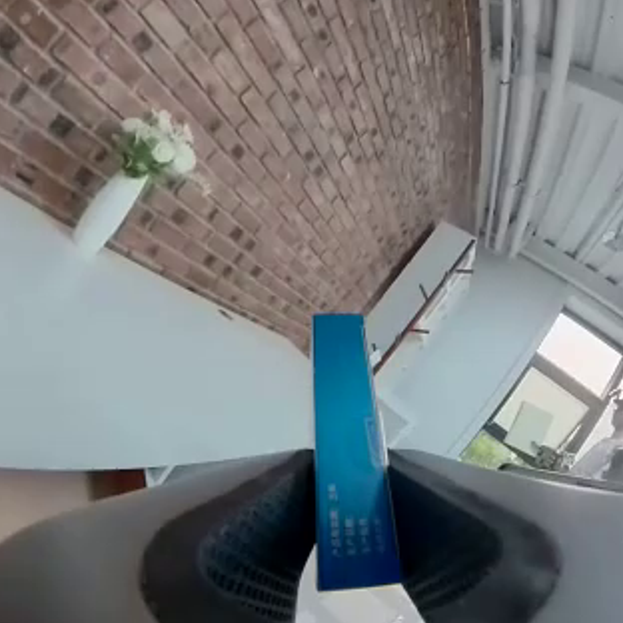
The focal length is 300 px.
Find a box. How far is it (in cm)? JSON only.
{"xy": [348, 464], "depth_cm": 9.7}
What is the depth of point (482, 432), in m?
2.594
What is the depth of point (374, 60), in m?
0.840
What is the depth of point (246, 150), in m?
0.739
